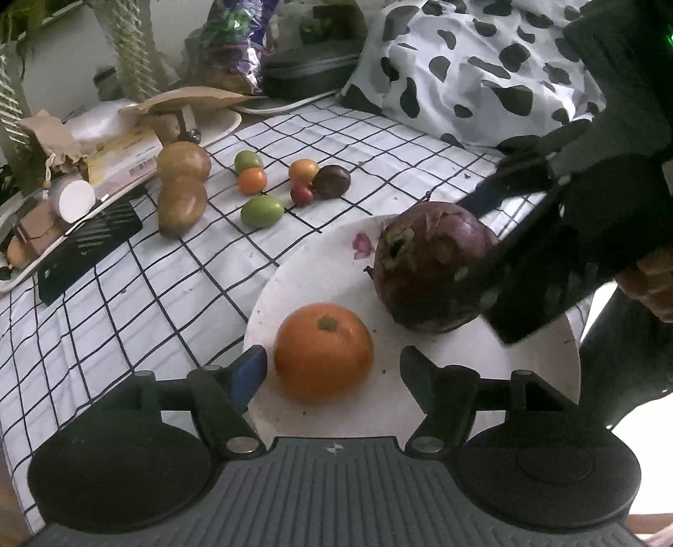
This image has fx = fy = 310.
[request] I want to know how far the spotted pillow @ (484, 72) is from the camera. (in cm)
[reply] 33.6 centimetres
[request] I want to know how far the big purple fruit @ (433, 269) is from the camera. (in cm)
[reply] 14.4 centimetres
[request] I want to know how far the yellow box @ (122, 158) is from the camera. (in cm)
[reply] 31.5 centimetres
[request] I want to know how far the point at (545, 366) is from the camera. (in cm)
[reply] 16.0 centimetres
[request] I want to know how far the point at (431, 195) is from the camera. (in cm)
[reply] 28.4 centimetres
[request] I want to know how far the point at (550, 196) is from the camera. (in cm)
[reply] 10.0 centimetres
